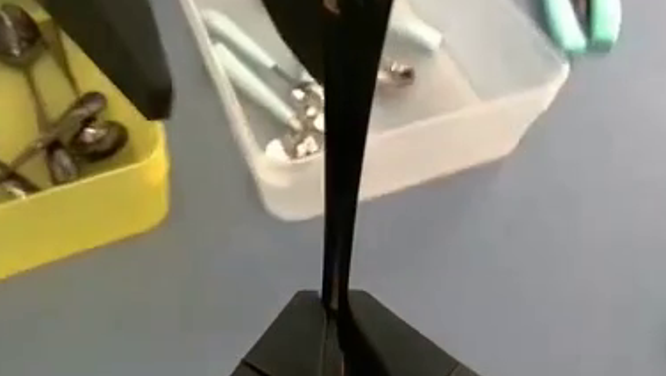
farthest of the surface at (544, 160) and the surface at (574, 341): The surface at (544, 160).
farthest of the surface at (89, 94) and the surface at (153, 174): The surface at (89, 94).
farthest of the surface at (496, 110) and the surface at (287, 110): The surface at (287, 110).
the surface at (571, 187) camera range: 37.0cm.
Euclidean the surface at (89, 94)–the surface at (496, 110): 24.6cm.
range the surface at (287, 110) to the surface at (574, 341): 22.2cm.
